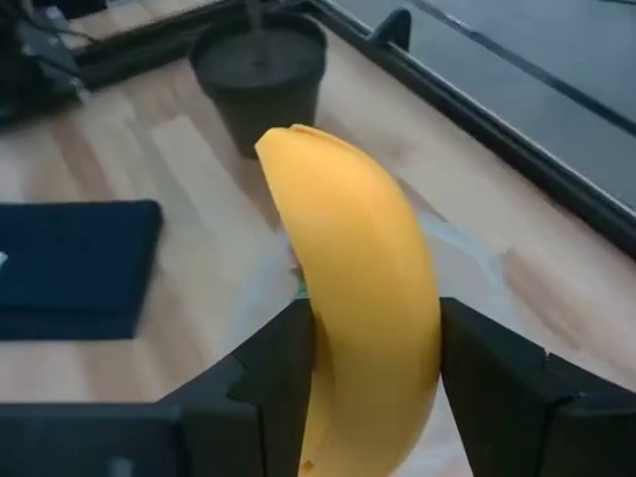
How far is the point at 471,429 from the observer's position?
0.083m

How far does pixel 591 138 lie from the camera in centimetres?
170.9

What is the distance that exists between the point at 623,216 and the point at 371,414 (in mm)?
353

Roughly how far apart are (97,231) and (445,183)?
0.311 meters

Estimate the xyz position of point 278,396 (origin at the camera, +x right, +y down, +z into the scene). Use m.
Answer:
(-0.006, 0.025, 0.068)

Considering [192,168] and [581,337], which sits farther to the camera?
[192,168]

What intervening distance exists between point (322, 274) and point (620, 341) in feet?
1.012

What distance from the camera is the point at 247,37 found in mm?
411

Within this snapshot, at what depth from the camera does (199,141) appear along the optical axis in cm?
45.3

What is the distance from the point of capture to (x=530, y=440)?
6.2cm

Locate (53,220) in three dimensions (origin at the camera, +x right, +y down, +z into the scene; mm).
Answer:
(-229, -16, 380)

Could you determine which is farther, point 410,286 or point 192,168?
point 192,168

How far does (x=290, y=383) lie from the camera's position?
3.00 inches

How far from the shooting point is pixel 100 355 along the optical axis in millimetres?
318

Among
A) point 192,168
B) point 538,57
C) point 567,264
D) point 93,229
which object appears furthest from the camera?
point 538,57

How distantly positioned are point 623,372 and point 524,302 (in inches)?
3.07

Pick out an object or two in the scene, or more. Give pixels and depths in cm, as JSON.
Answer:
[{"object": "banana", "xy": [353, 284], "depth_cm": 9.0}]

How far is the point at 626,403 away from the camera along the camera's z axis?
5.6 cm
